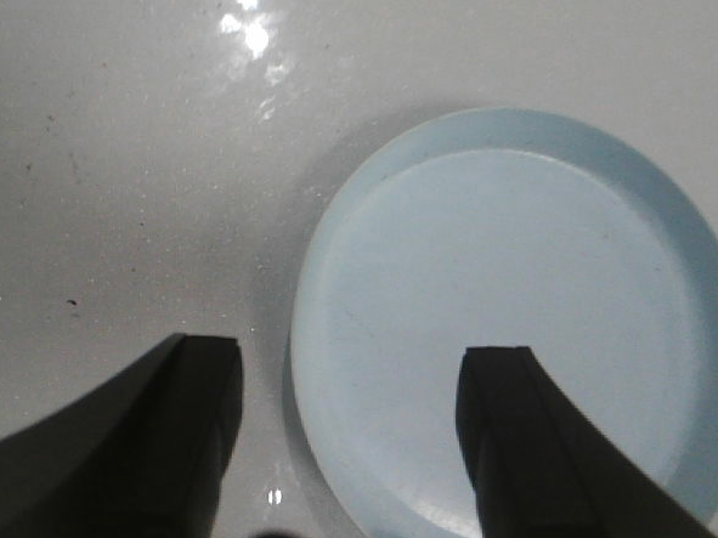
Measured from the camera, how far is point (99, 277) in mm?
214

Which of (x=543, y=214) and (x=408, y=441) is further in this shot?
(x=543, y=214)

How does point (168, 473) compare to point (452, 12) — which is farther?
point (452, 12)

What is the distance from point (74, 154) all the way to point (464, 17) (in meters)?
0.168

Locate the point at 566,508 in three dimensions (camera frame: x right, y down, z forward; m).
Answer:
(0.026, 0.029, 0.075)

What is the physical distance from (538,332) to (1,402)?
196 mm

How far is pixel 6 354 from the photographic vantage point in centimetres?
20.5

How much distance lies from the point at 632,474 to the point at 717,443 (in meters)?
0.205

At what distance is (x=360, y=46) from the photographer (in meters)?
0.245

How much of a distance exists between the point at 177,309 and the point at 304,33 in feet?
0.398

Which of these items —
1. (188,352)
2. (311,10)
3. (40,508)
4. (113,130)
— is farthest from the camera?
(311,10)

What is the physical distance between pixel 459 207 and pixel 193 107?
11.2 centimetres

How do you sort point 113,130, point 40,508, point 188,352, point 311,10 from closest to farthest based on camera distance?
point 40,508 → point 188,352 → point 113,130 → point 311,10

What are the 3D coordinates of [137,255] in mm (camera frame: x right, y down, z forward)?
(-80, -5, 217)

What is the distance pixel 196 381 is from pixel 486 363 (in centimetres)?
5.0

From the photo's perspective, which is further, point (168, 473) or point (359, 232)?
point (359, 232)

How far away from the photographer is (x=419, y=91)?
0.809 ft

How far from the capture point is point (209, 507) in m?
0.089

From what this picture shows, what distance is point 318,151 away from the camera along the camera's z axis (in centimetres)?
23.5

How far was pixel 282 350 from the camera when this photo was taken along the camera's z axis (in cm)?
22.2

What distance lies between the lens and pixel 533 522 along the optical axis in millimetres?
73

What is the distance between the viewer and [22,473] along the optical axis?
7.1 centimetres

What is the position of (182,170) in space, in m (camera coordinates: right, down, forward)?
(-0.066, -0.037, 0.224)
